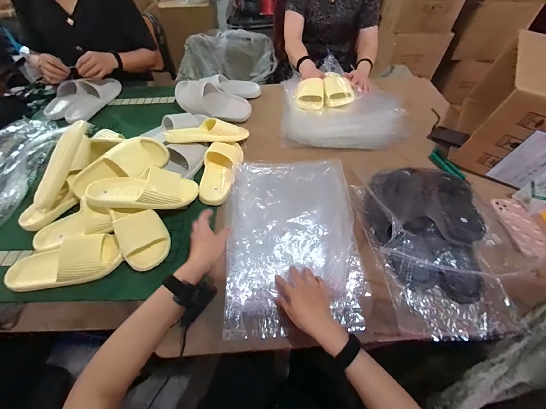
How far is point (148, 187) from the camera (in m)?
0.581
